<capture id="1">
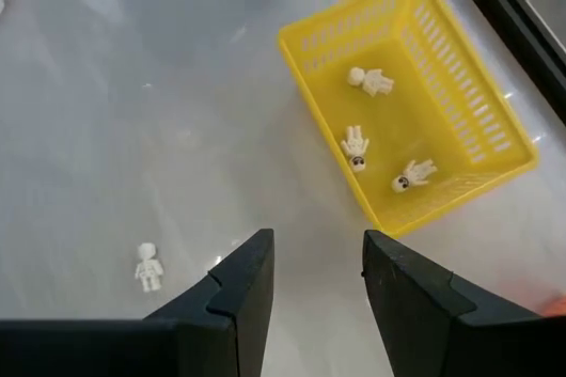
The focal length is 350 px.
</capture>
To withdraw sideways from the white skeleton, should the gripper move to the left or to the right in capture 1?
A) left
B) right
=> B
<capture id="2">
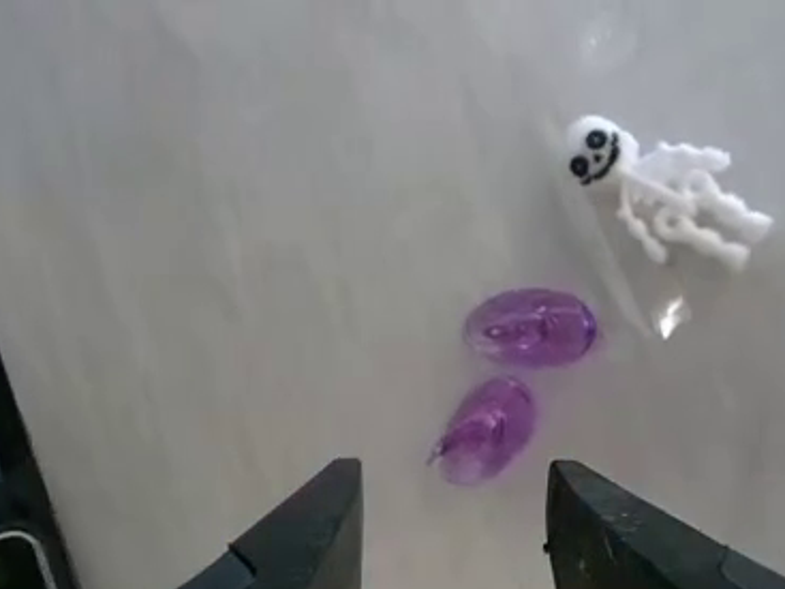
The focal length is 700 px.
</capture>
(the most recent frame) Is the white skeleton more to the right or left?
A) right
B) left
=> A
